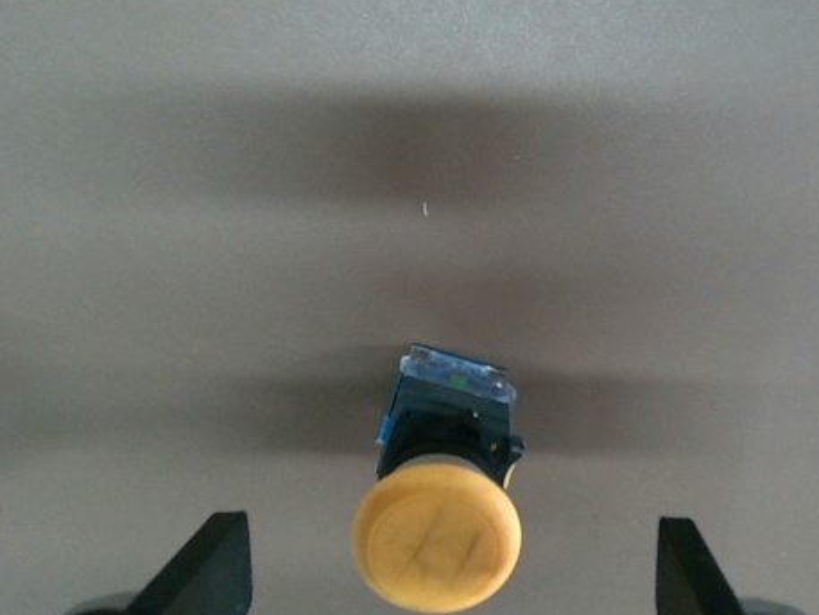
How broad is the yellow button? 3.8 cm
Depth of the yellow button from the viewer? 15.5 cm
